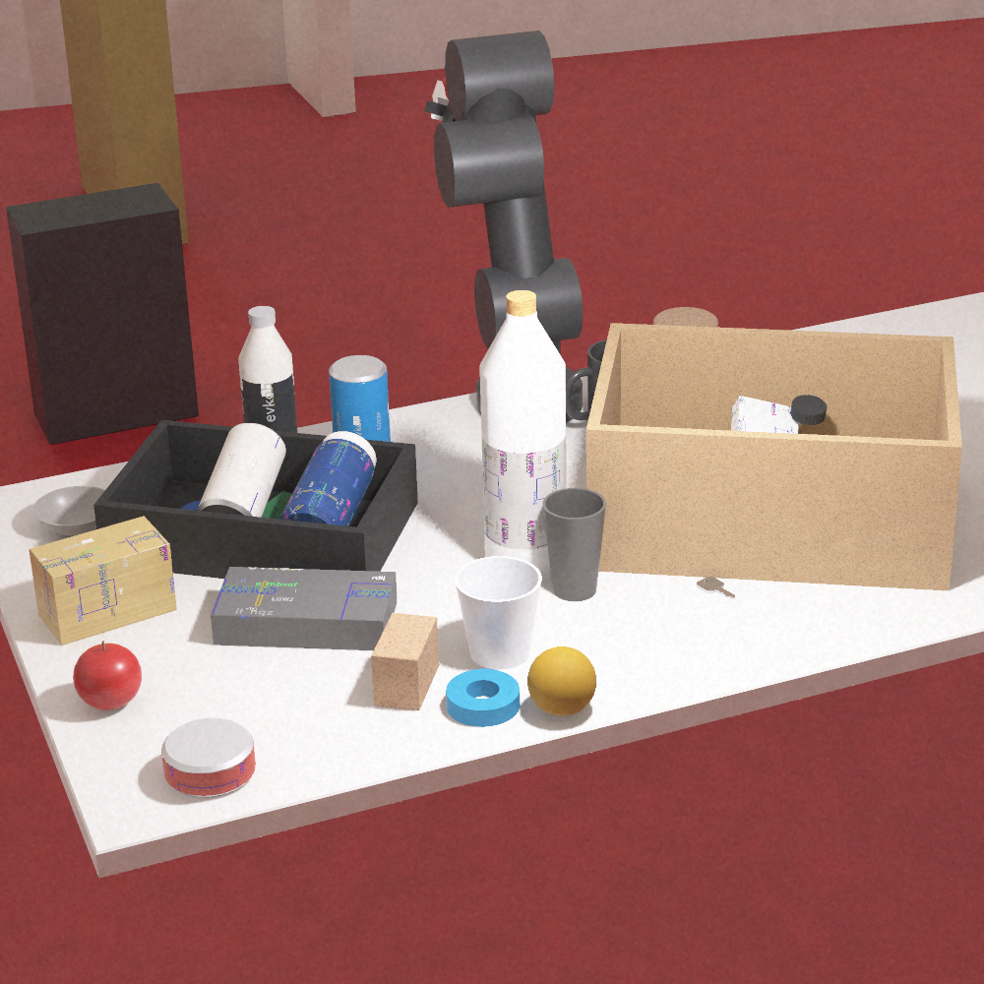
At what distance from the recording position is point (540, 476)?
2320 millimetres

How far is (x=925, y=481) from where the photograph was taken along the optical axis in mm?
2286

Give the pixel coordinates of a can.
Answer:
(209, 757)

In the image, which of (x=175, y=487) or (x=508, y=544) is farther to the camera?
(x=175, y=487)

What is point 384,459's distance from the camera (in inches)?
98.53

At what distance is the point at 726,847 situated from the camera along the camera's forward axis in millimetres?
2963

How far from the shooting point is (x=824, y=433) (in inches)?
100.48

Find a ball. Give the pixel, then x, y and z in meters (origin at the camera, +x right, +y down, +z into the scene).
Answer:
(562, 681), at (0.066, 0.179, 2.122)

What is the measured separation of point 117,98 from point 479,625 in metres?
2.658

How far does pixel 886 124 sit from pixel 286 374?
3089mm

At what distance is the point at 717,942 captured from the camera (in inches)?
110.27

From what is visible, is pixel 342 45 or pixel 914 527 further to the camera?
pixel 342 45

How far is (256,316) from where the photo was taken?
252.8 centimetres

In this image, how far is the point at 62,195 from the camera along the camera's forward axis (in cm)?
504.7

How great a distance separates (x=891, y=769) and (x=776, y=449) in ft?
3.128

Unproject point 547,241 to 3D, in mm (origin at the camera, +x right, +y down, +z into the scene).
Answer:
(65, -294, 2637)

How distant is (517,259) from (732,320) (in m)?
1.824

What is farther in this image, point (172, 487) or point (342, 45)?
point (342, 45)

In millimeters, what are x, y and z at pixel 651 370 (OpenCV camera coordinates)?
(181, -138, 2545)
